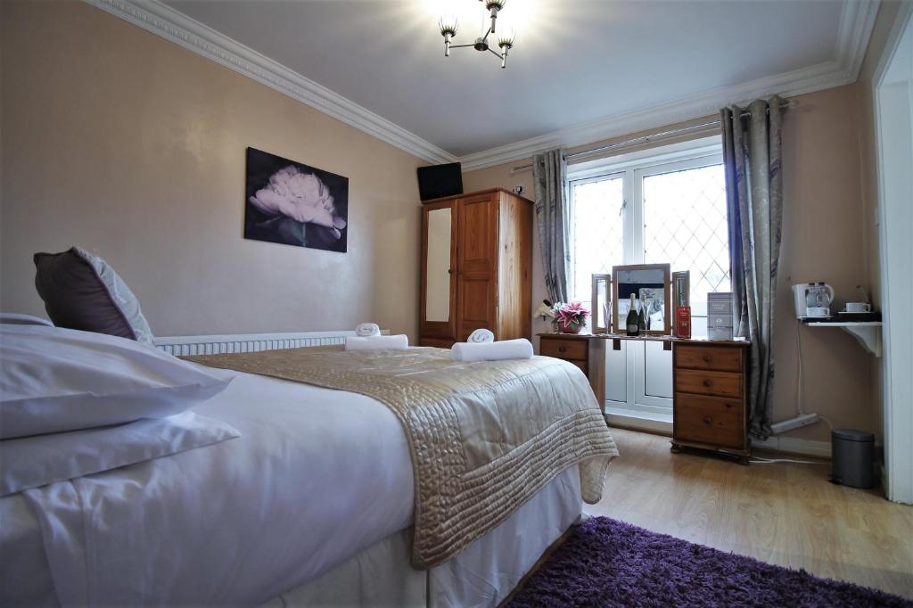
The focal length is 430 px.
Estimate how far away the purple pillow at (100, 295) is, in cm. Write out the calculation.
Edges: (34, 255), (152, 343)
True span ≈ 39.1 cm
Apparent span = √((152 - 34)² + (343 - 255)²) = 147 px
Depth = focal length · true span / apparent span = 430 · 39.1 / 147 = 114.4 cm
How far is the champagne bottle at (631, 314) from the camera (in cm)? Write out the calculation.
Edges: (632, 293), (632, 336)
True span ≈ 34.3 cm
Apparent span = 336 - 293 = 43 px
Depth = focal length · true span / apparent span = 430 · 34.3 / 43 = 343.0 cm
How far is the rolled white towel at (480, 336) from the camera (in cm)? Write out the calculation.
Edges: (467, 338), (494, 338)
True span ≈ 12.6 cm
Apparent span = 494 - 467 = 27 px
Depth = focal length · true span / apparent span = 430 · 12.6 / 27 = 200.7 cm
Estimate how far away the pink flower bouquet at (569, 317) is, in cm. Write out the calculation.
Edges: (553, 314), (589, 314)
True span ≈ 30.6 cm
Apparent span = 589 - 553 = 36 px
Depth = focal length · true span / apparent span = 430 · 30.6 / 36 = 365.5 cm
